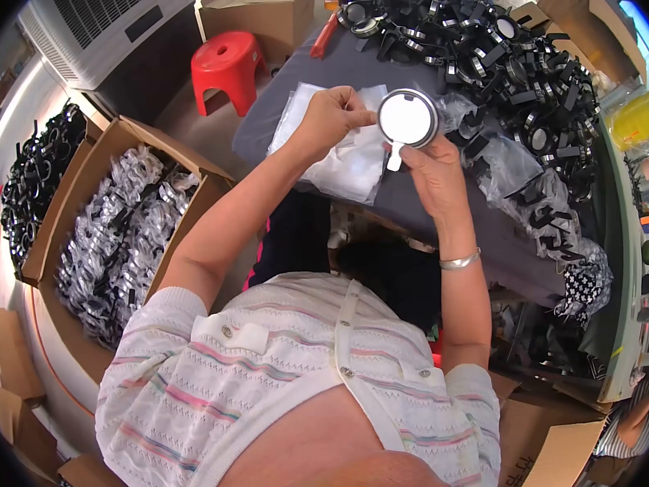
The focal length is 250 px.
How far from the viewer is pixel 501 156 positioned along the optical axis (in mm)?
316

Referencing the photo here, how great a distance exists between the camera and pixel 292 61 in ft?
1.41

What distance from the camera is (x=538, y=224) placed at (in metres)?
0.36

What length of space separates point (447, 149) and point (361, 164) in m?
0.15

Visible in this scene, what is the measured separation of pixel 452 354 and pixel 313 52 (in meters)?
0.62

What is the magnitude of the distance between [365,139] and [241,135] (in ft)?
0.69

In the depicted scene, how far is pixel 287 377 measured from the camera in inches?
6.79

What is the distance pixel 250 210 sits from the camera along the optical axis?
0.950 ft

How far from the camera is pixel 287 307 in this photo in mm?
266

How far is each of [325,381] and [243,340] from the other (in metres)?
0.08

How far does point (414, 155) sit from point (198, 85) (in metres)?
0.95

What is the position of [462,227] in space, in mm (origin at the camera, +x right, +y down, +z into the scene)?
(166, -19, 267)

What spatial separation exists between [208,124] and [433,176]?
99.7 cm

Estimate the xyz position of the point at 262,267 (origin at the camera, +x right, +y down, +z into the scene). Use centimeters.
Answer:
(-12.3, 4.8, 48.3)

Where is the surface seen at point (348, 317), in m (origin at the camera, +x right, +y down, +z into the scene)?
(0.028, 0.088, 0.289)

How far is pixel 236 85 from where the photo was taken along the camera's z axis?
753mm

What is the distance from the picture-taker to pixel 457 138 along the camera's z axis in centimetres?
39.7

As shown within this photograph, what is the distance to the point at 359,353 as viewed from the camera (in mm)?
224
